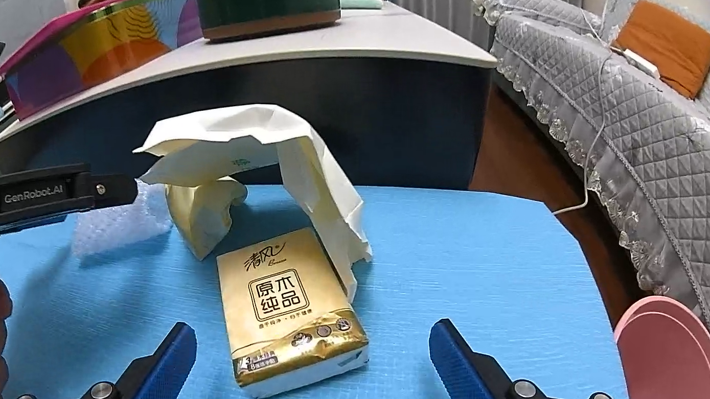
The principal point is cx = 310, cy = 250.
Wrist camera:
Report x, y, z in centimeters for the gold tissue packet, relative to the camera, with axes x right, y up, z backward.
(-0.7, -3.0, -12.5)
